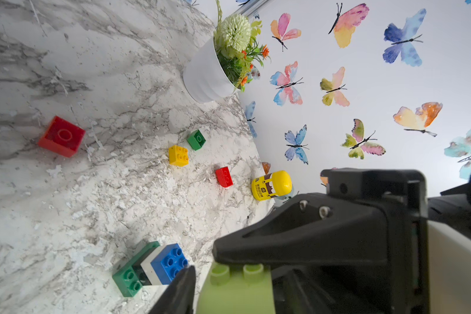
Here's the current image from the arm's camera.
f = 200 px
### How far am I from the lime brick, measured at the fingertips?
2.3 cm.

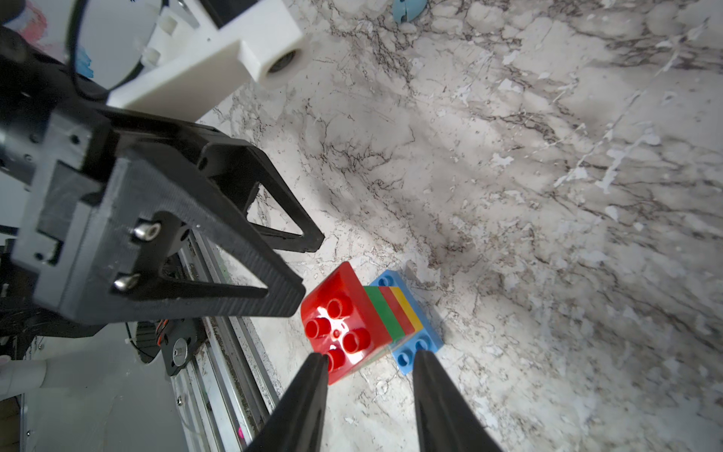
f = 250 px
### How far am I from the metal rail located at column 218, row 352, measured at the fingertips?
27.5 cm.

